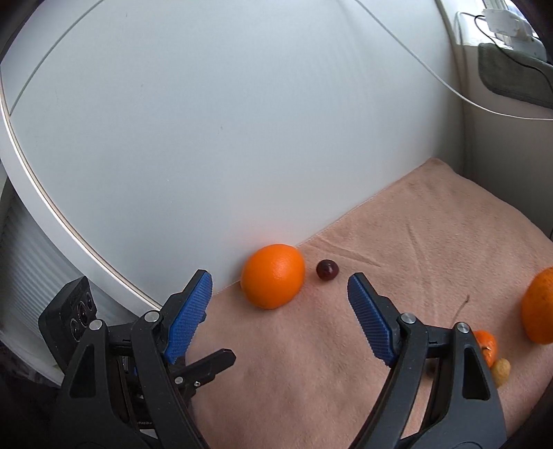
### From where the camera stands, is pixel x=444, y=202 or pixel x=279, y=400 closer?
pixel x=279, y=400

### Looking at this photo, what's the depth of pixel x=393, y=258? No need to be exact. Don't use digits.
one hundred eighty-seven millimetres

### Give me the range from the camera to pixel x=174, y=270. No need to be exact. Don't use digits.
two hundred thirty-seven millimetres

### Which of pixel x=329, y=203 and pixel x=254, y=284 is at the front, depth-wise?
pixel x=254, y=284

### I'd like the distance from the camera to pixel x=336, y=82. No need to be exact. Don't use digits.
one hundred eighty-three millimetres

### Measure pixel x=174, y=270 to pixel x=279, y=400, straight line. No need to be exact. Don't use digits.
one hundred eighty-nine millimetres

